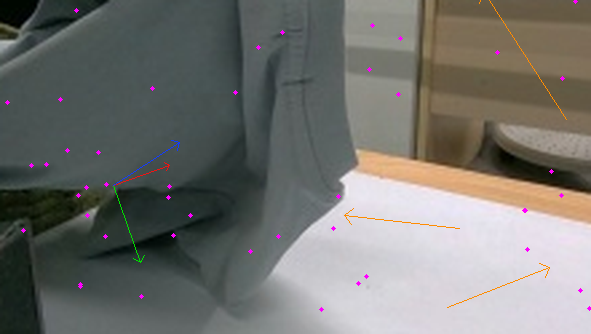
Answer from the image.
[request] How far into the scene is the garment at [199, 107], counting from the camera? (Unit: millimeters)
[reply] 278
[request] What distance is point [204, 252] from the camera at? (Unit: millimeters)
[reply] 361
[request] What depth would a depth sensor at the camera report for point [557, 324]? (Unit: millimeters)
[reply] 316
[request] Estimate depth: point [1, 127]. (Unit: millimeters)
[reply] 261
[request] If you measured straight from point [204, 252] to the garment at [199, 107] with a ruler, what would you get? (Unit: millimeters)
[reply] 117
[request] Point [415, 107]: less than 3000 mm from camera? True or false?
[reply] True
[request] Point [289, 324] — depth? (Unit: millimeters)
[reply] 321
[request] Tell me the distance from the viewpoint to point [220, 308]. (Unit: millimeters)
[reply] 336
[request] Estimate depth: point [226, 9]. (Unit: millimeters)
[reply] 250
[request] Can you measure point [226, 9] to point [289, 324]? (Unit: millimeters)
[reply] 173
